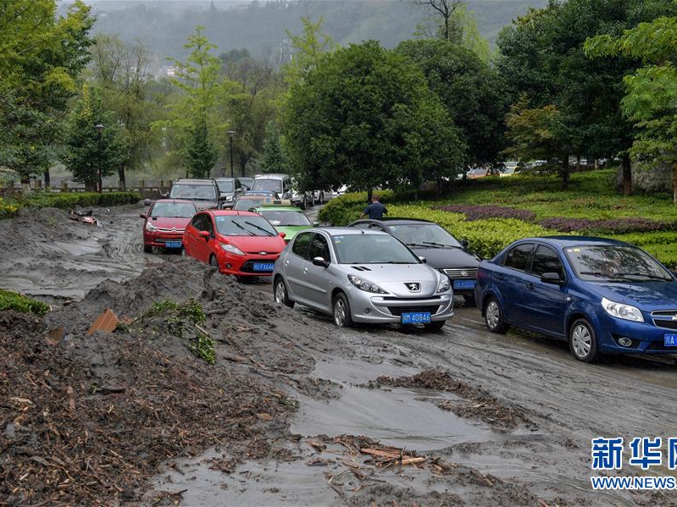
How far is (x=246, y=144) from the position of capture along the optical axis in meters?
77.6

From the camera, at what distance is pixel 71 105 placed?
188 ft

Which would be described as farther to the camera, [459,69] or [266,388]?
[459,69]

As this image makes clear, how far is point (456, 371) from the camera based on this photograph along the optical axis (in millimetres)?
9007

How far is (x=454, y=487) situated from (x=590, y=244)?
6981mm

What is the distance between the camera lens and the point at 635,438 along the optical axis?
6.43 m

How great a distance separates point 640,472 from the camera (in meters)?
5.73

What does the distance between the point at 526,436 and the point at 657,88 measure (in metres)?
9.03

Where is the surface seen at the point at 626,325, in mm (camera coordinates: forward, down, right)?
(9446, 908, 3633)

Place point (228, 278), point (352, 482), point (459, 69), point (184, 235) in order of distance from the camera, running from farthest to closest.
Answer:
point (459, 69) → point (184, 235) → point (228, 278) → point (352, 482)

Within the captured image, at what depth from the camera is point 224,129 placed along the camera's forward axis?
72.4 metres

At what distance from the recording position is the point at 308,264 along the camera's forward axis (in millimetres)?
13160

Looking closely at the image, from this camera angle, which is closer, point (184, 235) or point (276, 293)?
point (276, 293)

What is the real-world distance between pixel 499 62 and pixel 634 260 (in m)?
32.4

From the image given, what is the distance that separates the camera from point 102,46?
2811 inches

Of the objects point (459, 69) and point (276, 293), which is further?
point (459, 69)

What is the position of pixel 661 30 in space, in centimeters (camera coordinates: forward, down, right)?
(1324, -395, 571)

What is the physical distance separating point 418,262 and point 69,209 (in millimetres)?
28781

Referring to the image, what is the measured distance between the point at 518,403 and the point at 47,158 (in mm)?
17750

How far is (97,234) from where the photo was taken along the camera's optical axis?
2978 centimetres

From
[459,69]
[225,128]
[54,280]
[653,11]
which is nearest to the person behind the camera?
[54,280]

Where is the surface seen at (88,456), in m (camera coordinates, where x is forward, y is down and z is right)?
(5.18, 1.40, -1.72)

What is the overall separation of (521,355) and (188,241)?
11.4m
